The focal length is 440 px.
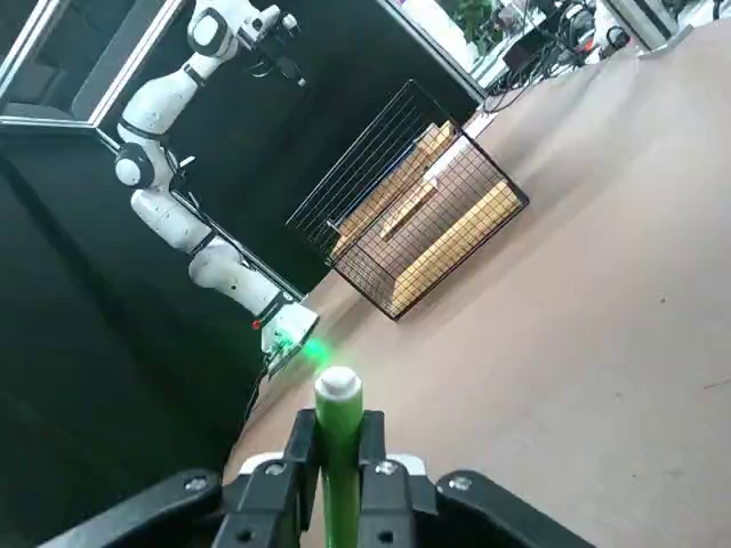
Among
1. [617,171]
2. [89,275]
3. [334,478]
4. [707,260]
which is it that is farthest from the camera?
[89,275]

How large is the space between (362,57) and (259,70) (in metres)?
0.62

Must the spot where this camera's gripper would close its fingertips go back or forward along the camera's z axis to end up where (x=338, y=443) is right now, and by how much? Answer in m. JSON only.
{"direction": "back", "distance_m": 0.021}

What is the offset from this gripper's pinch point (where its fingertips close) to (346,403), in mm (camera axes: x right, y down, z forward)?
(2, -17, -24)

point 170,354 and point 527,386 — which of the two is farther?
point 170,354

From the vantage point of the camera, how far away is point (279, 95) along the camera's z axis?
1.67 metres

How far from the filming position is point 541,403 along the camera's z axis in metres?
0.35

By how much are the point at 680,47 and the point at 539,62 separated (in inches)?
29.57

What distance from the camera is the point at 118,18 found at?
1.41m

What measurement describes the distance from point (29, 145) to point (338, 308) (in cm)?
97.4

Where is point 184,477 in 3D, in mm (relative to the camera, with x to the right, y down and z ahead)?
(-43, 47, 103)

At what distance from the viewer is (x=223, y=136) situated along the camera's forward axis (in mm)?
1695

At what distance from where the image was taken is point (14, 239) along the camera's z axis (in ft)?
3.32

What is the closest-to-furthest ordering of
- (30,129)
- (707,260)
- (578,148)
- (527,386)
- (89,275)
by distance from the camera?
(707,260)
(527,386)
(578,148)
(89,275)
(30,129)

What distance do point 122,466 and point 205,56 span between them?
924 millimetres

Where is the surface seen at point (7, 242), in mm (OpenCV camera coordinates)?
(-816, -76, 995)

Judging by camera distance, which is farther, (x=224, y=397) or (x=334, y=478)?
(x=224, y=397)

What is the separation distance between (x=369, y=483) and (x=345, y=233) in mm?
681

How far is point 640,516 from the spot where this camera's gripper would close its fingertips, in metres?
0.18

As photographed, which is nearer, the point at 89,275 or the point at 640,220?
the point at 640,220

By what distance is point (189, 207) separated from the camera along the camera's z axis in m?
1.25

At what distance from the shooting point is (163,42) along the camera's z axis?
141.6 cm

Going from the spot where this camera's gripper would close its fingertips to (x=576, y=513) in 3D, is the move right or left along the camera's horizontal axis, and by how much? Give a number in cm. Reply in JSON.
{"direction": "right", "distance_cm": 13.3}

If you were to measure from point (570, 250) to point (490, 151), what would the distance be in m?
0.70

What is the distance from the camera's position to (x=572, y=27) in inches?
45.32

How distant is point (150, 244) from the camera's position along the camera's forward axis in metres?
1.30

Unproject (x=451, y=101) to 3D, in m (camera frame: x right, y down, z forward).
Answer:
(0.334, -0.691, 1.739)
